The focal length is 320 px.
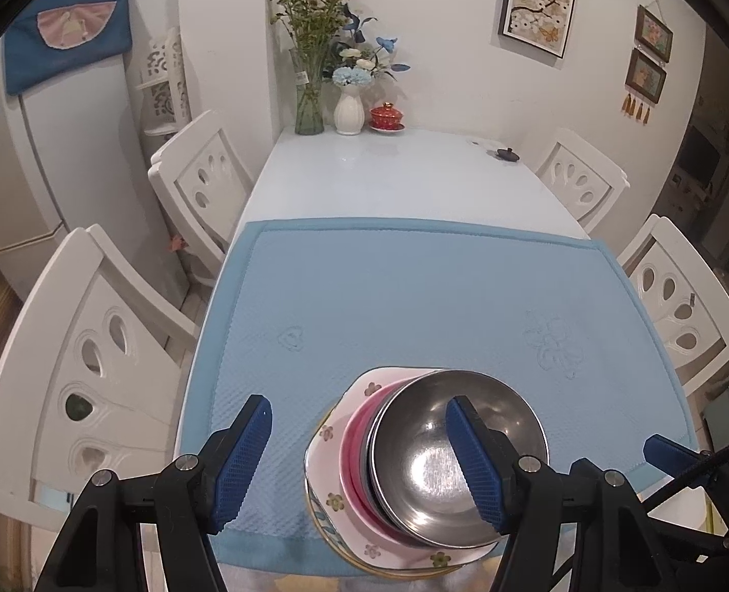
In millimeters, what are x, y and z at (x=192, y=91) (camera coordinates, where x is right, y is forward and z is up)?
(-471, 647, 588)

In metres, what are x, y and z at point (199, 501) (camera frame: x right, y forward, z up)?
(-0.042, 0.059, -0.051)

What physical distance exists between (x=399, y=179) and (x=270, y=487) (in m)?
0.639

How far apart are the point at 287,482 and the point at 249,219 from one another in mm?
453

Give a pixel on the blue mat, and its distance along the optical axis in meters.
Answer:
(411,294), 0.423 meters

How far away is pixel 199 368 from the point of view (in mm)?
322

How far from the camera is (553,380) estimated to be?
34.0 cm

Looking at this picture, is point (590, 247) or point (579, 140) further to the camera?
point (579, 140)

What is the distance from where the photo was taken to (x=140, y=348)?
14.02 inches

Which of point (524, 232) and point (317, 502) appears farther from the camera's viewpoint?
point (524, 232)

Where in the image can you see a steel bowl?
(452, 466)

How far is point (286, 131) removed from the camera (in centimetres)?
90.0

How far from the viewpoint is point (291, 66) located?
73.7 cm

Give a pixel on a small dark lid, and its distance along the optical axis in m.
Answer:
(507, 154), 0.868 m

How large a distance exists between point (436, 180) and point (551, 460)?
61.5 centimetres

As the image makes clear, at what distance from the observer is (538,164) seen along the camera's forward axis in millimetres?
918

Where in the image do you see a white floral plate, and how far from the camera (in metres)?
[329,433], 0.247 metres

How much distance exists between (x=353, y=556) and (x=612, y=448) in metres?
0.340

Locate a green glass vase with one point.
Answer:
[308,99]

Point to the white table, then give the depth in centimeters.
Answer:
[385, 176], 67.9 centimeters

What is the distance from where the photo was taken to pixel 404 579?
192 mm

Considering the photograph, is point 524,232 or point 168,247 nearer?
point 524,232

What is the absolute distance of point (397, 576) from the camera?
172 mm
